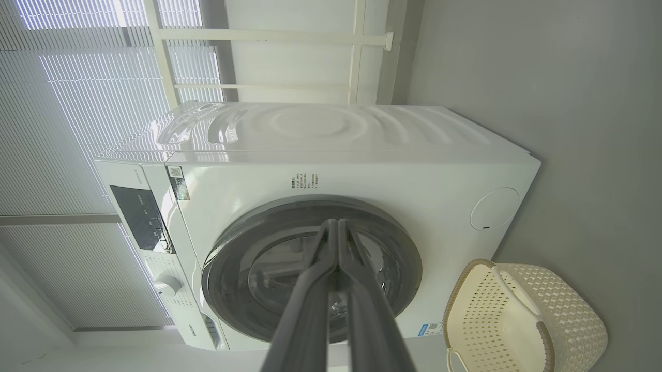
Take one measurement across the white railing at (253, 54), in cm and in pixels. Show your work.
True size: about 82.9 cm
Edges: (155, 54), (360, 54)
Size in pixels = 360 - 155 = 205 px
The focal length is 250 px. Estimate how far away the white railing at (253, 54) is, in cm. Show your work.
Distance = focal length * true size / size in pixels = 250 * 82.9 / 205 = 101.1 cm
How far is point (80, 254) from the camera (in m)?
1.461
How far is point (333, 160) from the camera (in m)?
0.436
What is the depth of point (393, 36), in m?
1.029
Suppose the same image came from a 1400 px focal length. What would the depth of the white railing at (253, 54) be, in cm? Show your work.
Distance = focal length * true size / size in pixels = 1400 * 82.9 / 205 = 566.1 cm
